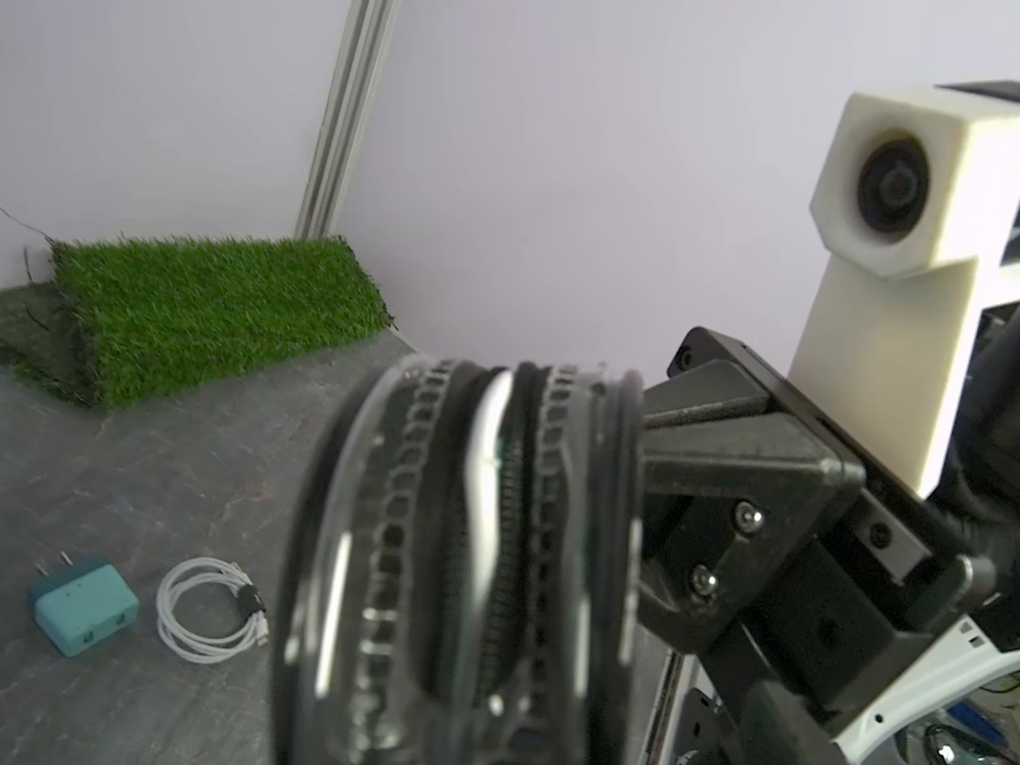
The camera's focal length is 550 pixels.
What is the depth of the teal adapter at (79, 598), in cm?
34.0
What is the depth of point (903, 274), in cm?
9.9
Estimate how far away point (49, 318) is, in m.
0.486
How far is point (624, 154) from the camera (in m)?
0.635
